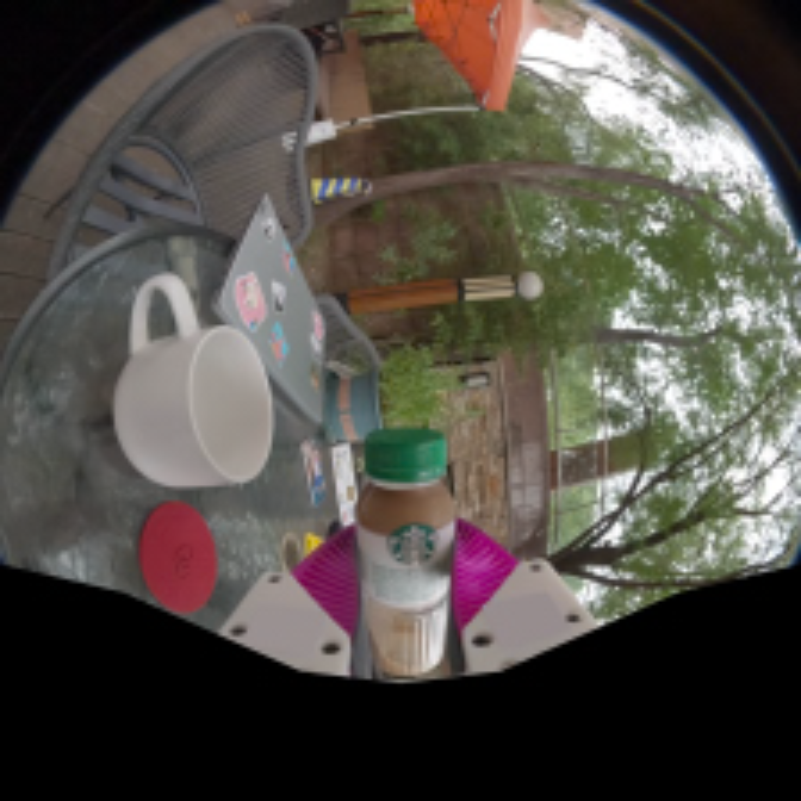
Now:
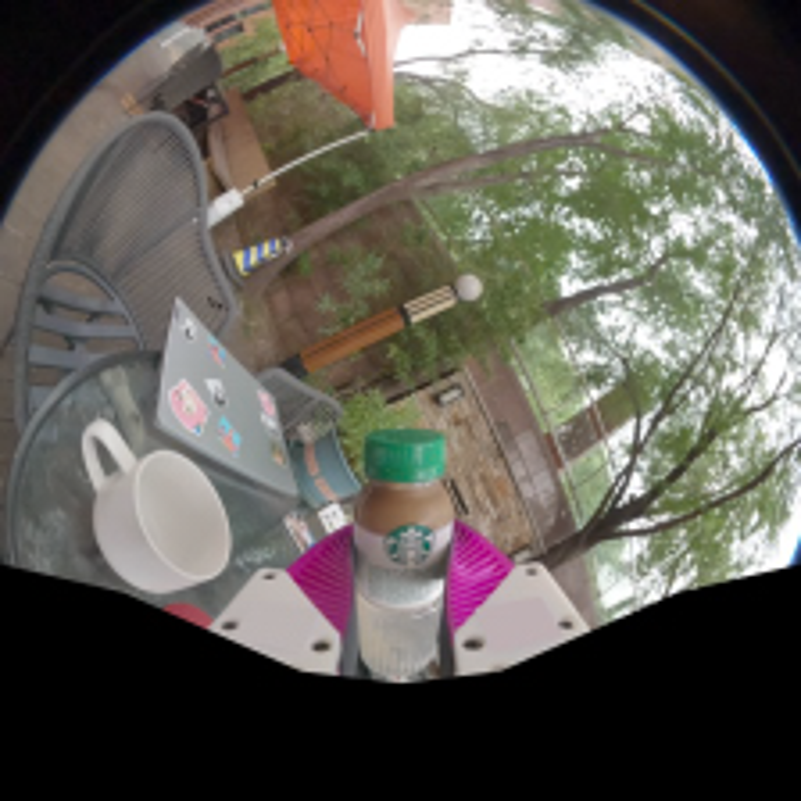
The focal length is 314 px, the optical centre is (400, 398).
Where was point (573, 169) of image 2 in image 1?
[660, 215]
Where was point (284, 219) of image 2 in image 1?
[370, 163]
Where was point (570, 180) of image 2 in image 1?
[654, 223]
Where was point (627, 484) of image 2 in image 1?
[607, 529]
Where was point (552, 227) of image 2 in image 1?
[624, 259]
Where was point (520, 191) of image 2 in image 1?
[604, 214]
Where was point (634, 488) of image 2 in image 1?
[612, 536]
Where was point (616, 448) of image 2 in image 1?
[610, 491]
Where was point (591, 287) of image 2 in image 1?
[641, 330]
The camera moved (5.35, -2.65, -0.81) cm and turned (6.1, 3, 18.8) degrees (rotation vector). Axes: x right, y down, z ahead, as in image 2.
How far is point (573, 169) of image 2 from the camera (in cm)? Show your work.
In image 1: (660, 215)
Lens distortion: too large to triangulate
Estimated depth ≈ 257.3 cm
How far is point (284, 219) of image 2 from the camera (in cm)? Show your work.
In image 1: (370, 163)
Lens distortion: too large to triangulate
Estimated depth ≈ 293.0 cm
